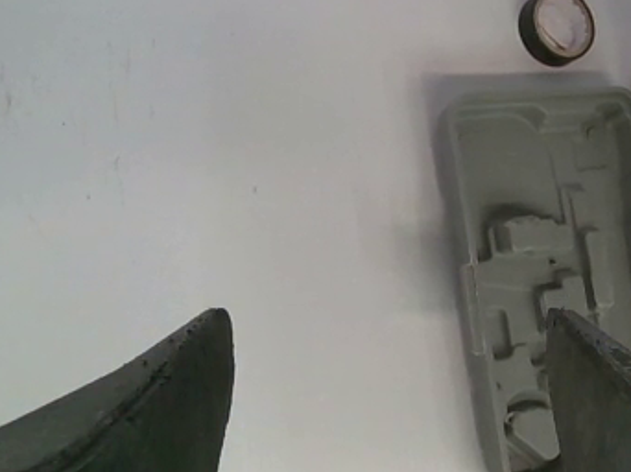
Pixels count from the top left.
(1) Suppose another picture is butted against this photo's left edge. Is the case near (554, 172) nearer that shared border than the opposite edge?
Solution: no
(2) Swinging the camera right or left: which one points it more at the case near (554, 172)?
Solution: right
